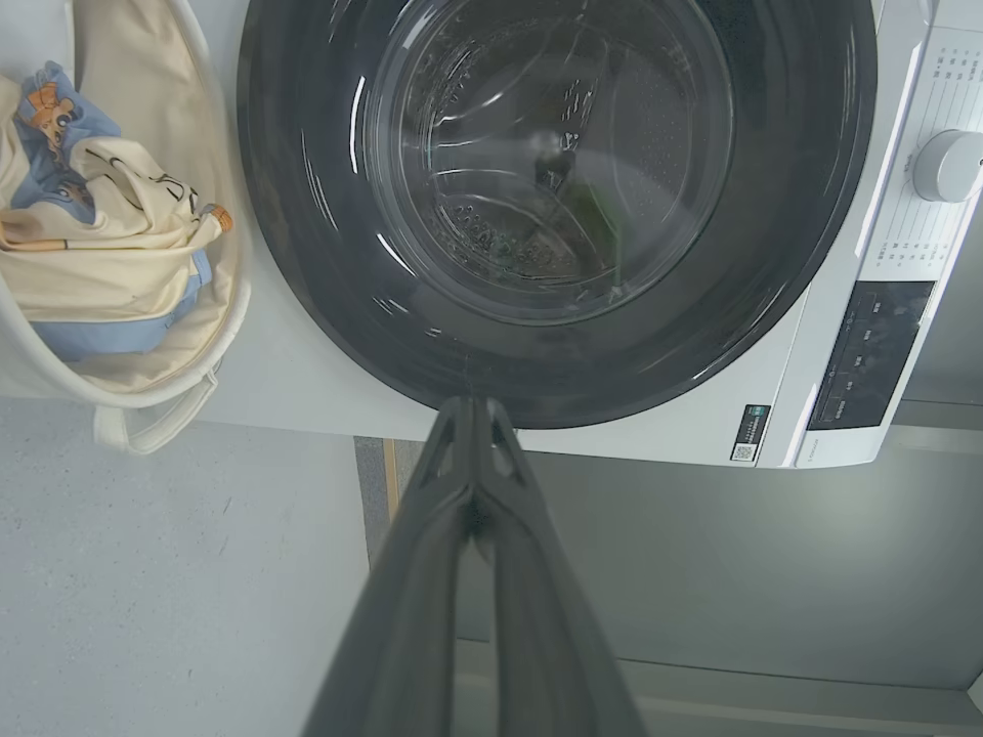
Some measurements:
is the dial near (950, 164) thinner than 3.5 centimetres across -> no
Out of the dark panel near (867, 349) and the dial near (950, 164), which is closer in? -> the dial
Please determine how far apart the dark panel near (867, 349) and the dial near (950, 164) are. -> roughly 17.0 centimetres
